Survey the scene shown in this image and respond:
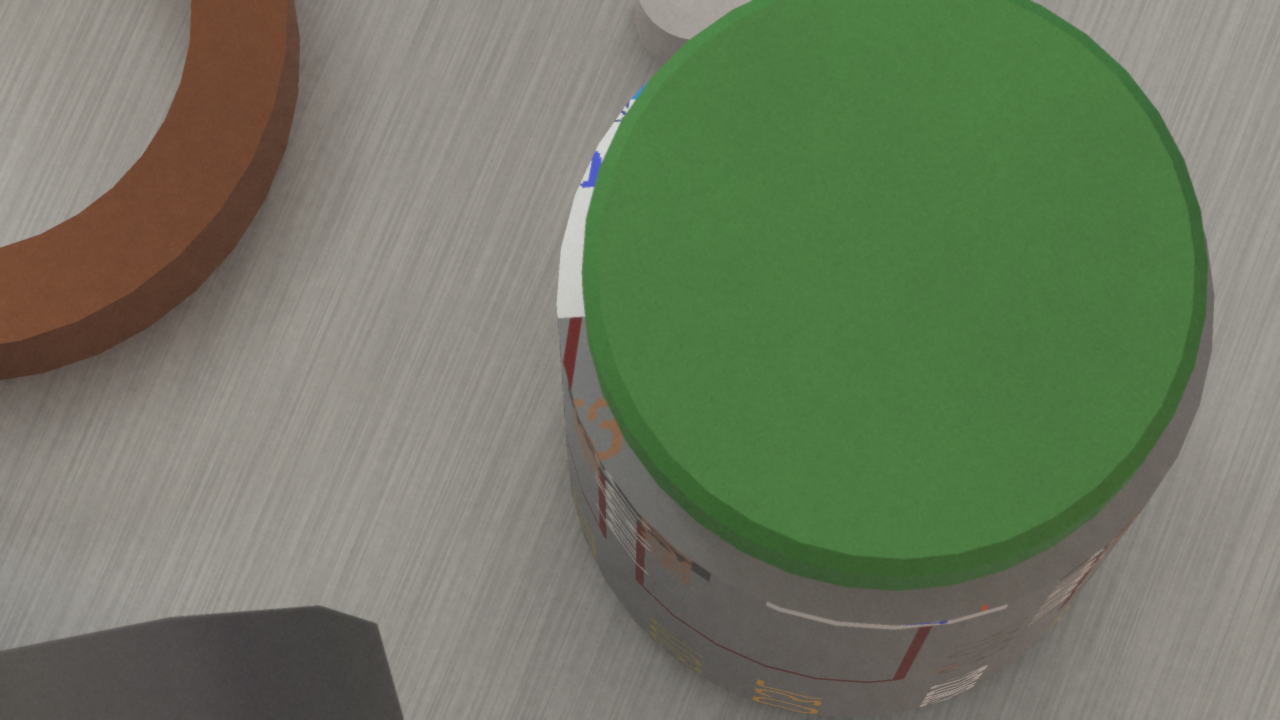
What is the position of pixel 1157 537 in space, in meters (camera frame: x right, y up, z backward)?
(0.081, -0.028, -0.614)

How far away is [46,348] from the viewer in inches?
23.80

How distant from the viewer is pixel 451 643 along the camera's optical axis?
0.610 metres

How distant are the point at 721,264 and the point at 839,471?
3.1 centimetres

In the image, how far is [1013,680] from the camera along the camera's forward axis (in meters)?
0.609

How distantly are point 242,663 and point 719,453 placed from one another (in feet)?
0.317

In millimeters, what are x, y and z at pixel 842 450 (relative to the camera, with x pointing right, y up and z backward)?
(25, -11, -490)

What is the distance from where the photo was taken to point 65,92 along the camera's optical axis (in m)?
0.628

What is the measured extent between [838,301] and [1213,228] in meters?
0.147

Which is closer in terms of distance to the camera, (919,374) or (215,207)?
(919,374)

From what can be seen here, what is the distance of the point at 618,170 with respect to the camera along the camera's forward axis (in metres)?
0.498

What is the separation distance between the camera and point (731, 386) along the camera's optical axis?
492 millimetres

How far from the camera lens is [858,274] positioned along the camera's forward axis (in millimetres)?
495

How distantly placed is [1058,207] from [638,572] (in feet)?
0.307

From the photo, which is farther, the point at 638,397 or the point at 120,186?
the point at 120,186

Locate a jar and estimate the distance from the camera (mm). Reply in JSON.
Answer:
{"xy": [876, 342], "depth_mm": 493}

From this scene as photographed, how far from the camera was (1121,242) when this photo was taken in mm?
496
